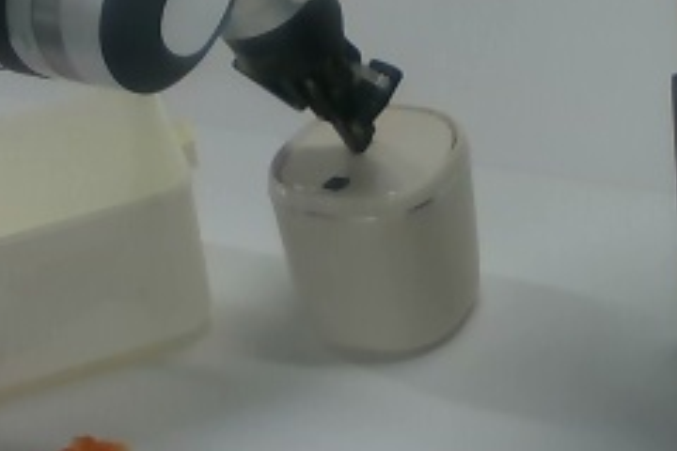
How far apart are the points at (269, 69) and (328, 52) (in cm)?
3.9
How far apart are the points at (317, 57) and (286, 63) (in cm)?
2.1
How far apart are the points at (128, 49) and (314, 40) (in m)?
0.184
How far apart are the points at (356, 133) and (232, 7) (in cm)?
19.8
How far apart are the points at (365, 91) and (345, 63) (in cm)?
2.6
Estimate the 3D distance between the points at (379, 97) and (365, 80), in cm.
1.4
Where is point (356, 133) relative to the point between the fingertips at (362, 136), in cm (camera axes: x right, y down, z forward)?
-0.3, -0.1, -2.1
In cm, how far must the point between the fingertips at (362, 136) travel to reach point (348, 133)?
2.7
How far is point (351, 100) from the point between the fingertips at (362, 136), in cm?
5.1
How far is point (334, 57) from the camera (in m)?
1.076
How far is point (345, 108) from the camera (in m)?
1.141
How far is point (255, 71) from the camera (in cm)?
107.4
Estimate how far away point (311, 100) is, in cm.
113.9
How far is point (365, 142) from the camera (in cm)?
118.2
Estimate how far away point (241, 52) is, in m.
1.058
